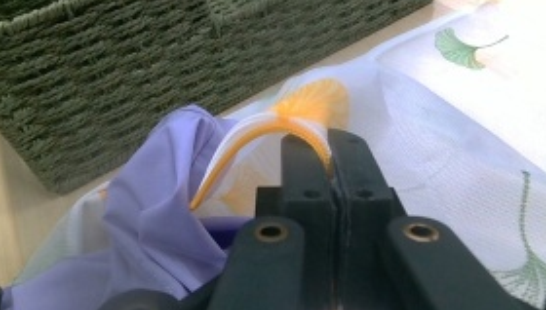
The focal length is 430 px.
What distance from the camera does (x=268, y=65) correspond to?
331 millimetres

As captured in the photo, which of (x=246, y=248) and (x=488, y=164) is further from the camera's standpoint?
(x=488, y=164)

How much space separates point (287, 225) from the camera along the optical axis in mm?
73

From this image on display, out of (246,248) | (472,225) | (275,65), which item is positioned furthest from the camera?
(275,65)

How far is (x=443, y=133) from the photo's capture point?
260mm

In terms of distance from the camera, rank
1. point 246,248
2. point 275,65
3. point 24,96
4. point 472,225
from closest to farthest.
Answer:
1. point 246,248
2. point 472,225
3. point 24,96
4. point 275,65

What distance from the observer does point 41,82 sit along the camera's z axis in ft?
0.819

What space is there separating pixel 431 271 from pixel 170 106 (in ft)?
0.876

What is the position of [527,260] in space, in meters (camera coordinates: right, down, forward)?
(0.126, 0.052, 0.208)

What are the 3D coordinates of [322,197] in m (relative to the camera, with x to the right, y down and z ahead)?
(0.009, 0.008, 0.079)

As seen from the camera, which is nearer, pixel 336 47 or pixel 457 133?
pixel 457 133

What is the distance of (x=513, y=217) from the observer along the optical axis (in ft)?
0.721

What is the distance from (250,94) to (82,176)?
0.137 m

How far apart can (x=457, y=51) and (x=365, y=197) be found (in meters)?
0.311

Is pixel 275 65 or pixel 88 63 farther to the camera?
pixel 275 65

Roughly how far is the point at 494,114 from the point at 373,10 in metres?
0.137

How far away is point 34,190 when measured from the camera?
309 millimetres

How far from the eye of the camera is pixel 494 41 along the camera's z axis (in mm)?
342

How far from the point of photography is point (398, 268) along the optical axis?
0.066 meters

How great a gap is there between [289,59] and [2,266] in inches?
9.59

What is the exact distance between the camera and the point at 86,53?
0.834ft

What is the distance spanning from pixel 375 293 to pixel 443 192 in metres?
0.169

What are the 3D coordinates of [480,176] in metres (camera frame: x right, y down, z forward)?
(0.116, 0.012, 0.235)
